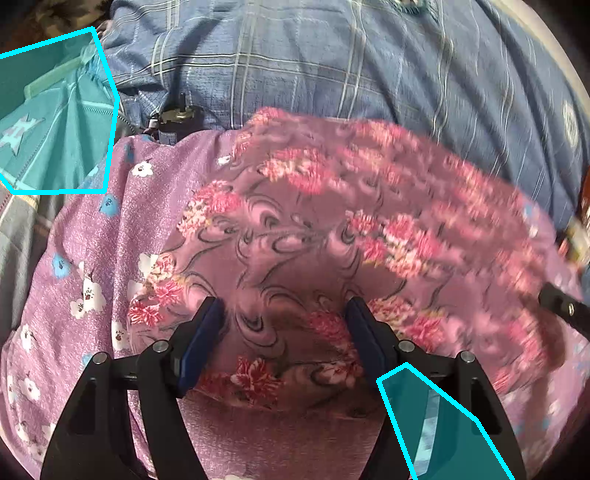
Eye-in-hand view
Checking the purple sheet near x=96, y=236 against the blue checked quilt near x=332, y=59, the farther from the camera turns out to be the blue checked quilt.
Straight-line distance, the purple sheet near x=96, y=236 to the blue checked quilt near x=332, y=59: thirteen inches.
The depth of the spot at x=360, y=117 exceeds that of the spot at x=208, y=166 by two inches.
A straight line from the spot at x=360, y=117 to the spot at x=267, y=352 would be twelve inches long.
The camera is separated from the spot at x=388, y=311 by four inches.
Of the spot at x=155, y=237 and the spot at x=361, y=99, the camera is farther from the spot at x=361, y=99.
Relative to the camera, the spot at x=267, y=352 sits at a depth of four inches.
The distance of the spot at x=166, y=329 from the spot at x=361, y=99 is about thirteen inches.
